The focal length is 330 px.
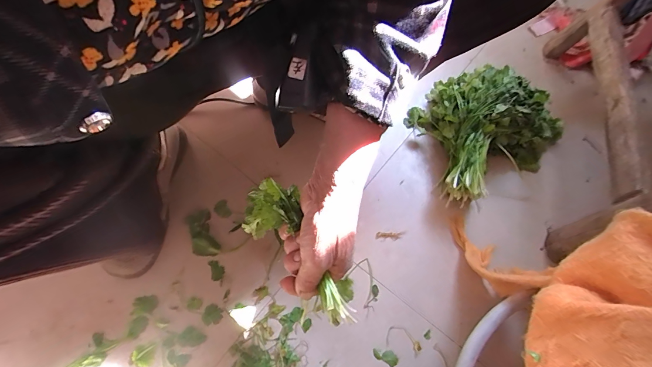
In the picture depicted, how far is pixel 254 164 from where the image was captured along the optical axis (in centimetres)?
52.0

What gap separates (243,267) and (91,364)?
0.646ft

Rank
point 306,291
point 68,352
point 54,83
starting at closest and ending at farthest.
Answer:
point 54,83 < point 306,291 < point 68,352

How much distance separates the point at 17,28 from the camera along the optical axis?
4.59 inches

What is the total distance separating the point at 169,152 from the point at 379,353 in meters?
0.386

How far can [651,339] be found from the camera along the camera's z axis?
18.4 centimetres

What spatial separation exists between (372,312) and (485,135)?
11.38 inches

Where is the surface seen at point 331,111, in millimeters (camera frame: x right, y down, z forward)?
(5, -59, 269)

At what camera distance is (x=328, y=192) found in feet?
0.866

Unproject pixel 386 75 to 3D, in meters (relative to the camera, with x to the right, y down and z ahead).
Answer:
(0.043, -0.076, 0.233)

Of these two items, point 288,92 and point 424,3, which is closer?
point 424,3

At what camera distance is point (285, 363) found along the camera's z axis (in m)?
0.381

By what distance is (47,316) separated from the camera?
16.07 inches

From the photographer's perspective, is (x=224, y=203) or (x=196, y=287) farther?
(x=224, y=203)

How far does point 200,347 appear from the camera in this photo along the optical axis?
1.296 feet

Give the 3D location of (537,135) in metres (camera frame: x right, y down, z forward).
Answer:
(0.312, -0.070, 0.484)

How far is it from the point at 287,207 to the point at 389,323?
21.8 cm

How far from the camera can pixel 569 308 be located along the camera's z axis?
21.8 centimetres

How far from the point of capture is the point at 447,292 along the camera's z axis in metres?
0.433

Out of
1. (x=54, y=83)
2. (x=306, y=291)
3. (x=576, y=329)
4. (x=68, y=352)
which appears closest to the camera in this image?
(x=54, y=83)

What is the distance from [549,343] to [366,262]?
0.247 meters

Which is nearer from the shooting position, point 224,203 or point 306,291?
point 306,291

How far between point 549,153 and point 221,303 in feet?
1.826
